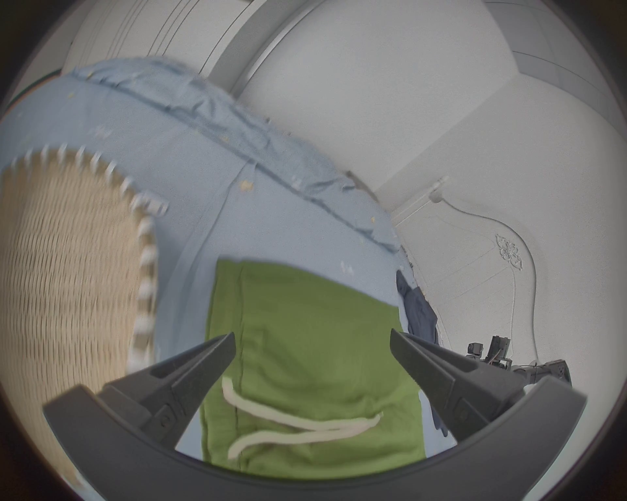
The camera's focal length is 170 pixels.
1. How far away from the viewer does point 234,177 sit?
0.318 m.
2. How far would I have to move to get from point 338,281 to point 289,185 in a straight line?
0.289 m.
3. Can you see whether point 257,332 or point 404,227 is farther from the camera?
Point 404,227.
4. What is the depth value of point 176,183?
0.212 m.
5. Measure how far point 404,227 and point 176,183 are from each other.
1.321 m.
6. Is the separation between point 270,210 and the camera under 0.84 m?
Yes.
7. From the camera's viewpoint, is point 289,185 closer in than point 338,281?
No.
